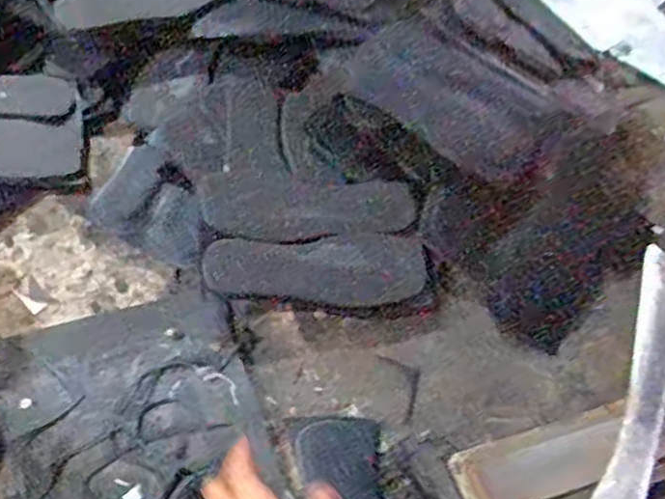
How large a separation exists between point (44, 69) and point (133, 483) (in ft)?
1.870

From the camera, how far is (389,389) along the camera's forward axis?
76.8 centimetres

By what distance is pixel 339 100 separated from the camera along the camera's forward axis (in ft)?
2.960

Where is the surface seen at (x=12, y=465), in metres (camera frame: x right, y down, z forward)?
(-0.322, 0.218, 0.633)

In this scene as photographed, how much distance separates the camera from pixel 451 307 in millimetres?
832

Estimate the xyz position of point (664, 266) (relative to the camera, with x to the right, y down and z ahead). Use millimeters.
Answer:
(214, 16, 517)

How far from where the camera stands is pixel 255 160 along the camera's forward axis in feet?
2.893

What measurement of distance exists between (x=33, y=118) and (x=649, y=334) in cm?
74.9

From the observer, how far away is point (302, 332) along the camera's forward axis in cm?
79.9

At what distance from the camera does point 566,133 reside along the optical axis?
94.8 cm

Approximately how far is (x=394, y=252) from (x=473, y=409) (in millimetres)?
197

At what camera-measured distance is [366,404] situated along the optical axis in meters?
0.757

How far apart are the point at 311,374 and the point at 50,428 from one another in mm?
290

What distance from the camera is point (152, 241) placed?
833 millimetres

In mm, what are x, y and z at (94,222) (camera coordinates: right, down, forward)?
(-299, -34, 836)

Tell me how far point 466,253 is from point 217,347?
0.315 meters

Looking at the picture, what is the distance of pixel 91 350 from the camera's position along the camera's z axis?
73.6cm

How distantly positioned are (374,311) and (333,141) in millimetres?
224
